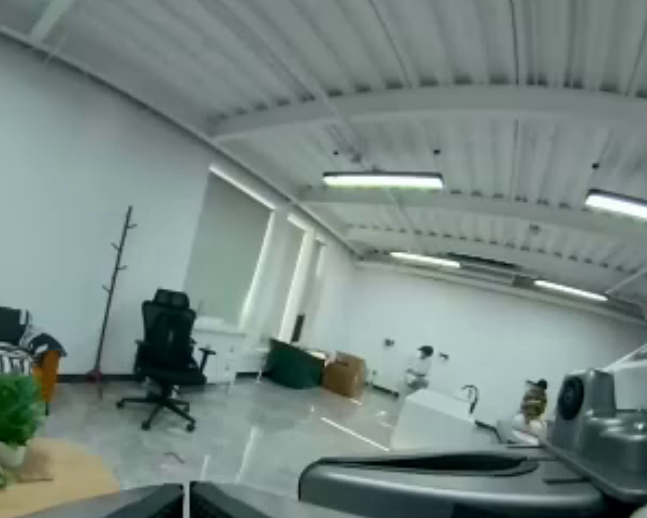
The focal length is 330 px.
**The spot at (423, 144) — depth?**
3.29 m

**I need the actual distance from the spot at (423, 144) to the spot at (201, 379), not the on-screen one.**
2.90 m

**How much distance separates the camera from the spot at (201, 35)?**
2.15 m

